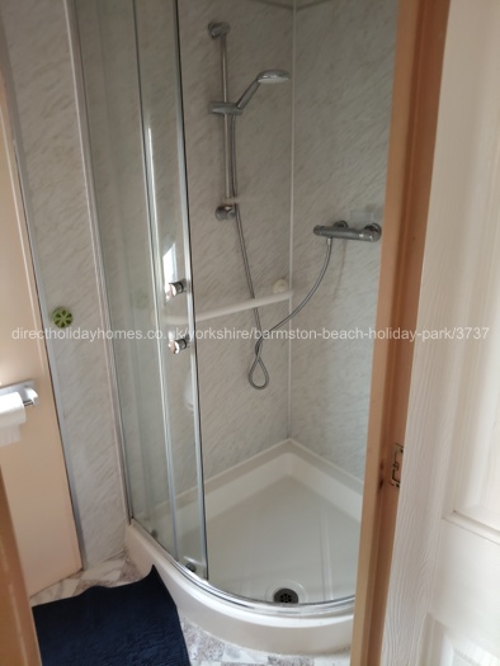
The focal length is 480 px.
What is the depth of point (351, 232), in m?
1.776
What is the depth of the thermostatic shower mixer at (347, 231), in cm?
180.9
